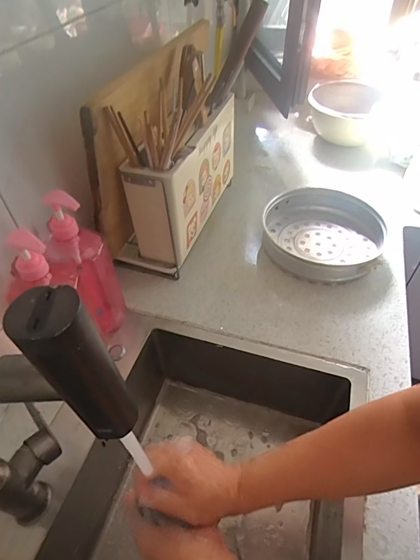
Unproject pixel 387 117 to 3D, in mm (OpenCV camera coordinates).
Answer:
(489, -447, 986)

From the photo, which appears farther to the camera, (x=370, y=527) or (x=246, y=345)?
(x=246, y=345)

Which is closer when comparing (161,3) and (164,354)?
(164,354)

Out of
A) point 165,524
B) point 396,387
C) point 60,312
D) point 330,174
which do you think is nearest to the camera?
point 60,312

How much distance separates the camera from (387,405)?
355mm

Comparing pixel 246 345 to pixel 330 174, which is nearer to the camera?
pixel 246 345

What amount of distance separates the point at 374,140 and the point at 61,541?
3.971 feet

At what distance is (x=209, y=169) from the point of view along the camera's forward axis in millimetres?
724

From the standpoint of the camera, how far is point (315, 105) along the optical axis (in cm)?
103.7

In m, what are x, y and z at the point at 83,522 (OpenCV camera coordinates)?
(-0.215, 0.411, 0.607)

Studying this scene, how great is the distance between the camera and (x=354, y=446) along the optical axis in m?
0.36

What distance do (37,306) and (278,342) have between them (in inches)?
20.20

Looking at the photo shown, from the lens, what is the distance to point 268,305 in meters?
0.69

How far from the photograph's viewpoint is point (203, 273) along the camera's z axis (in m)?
0.74

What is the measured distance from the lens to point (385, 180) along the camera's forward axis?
957 millimetres

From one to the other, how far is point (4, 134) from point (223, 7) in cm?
64.8

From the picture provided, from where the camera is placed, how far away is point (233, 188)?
3.131ft

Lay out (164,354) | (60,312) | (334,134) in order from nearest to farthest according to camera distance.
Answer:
(60,312), (164,354), (334,134)

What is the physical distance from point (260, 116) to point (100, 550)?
129.0 centimetres

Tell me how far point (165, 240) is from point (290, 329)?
0.28 m

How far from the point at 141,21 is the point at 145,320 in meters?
0.73

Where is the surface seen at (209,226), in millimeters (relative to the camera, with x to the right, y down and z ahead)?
(-1, -122, 824)

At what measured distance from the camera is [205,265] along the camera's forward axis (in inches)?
29.75
